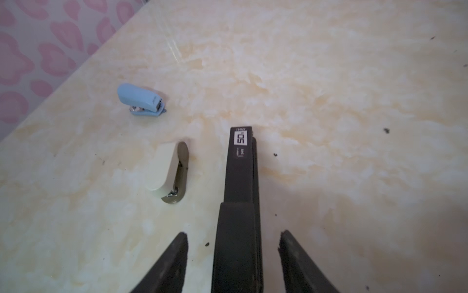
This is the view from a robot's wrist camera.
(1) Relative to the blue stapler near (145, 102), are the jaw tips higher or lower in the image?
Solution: In the image, the jaw tips appear lower than the blue stapler near (145, 102).
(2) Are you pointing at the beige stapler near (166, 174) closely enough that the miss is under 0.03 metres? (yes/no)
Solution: No
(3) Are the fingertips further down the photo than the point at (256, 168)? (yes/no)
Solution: Yes.
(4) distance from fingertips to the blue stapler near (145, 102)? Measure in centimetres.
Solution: The blue stapler near (145, 102) is 21.1 centimetres away.
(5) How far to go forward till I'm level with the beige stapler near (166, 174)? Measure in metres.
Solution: The beige stapler near (166, 174): 0.071 metres.
